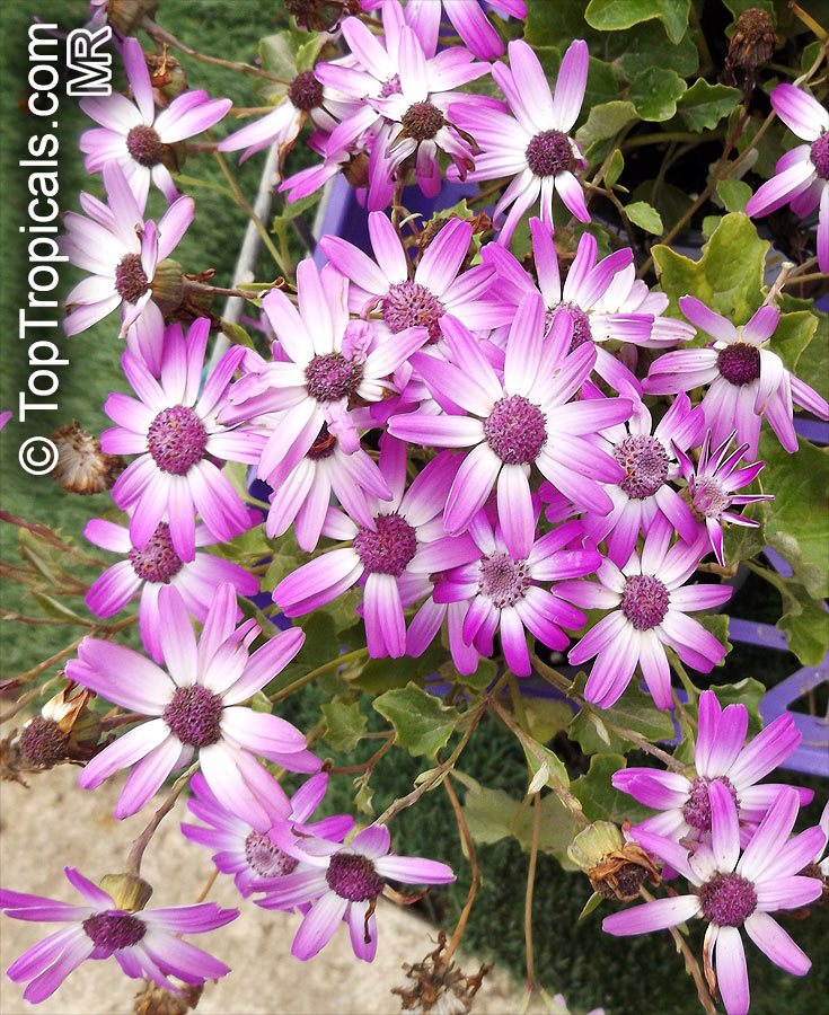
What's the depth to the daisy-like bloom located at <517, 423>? Around 27.4 cm.
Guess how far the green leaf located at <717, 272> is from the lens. I'd say 35.1 cm.
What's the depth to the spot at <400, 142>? Looks like 32.0 cm.
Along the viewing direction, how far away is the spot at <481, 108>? Maybe 32.3 cm.
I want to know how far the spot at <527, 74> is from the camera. It's 32.7 cm away.
